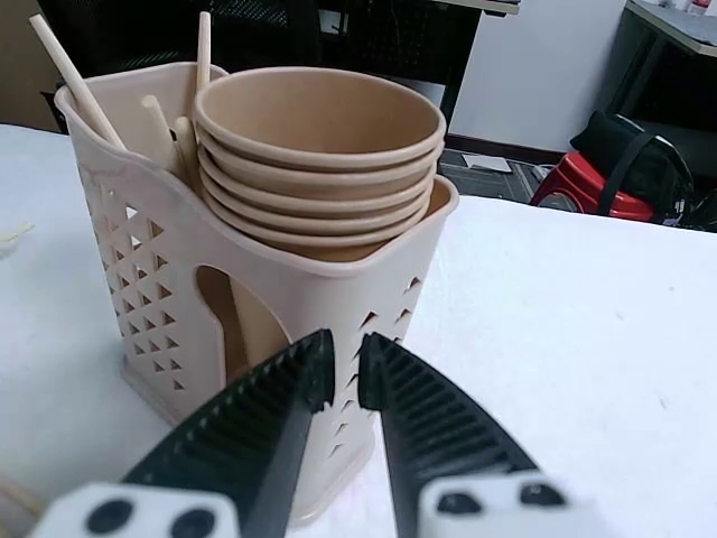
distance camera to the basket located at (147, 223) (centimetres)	17.9
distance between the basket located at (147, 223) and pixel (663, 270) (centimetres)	42.2
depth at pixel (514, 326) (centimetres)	35.8
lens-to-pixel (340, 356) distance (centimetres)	16.3
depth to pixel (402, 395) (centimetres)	10.9
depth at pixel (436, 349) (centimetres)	33.0
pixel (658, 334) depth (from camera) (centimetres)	37.4
